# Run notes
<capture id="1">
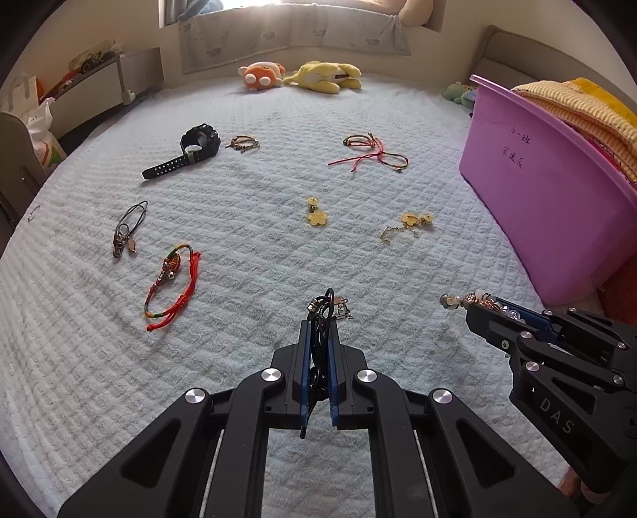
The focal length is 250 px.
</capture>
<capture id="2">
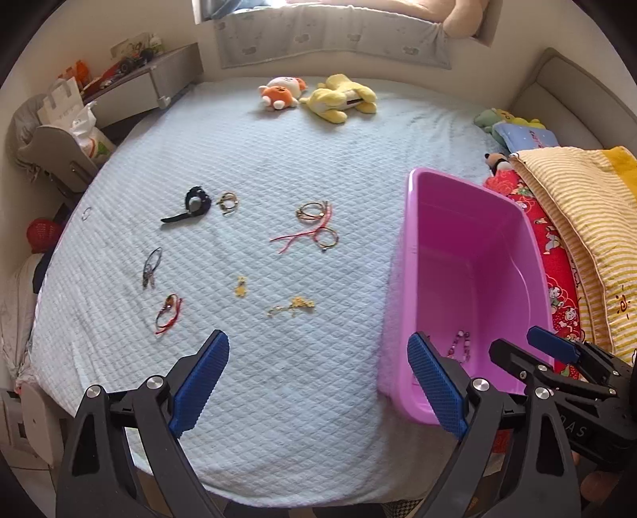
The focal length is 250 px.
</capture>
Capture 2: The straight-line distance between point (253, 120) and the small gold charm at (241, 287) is 604 mm.
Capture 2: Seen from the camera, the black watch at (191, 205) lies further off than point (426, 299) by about 86 mm.
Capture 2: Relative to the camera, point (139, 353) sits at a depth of 359 mm.
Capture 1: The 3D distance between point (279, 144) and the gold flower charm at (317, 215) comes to 193 mm.
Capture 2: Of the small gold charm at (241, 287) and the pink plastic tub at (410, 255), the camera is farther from the small gold charm.
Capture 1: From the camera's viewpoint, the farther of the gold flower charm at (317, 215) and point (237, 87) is point (237, 87).
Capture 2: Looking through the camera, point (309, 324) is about 411 mm away.
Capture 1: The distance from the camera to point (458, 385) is 153 mm.
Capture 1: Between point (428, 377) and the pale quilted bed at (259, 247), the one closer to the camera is point (428, 377).
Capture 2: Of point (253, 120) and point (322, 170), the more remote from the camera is point (253, 120).
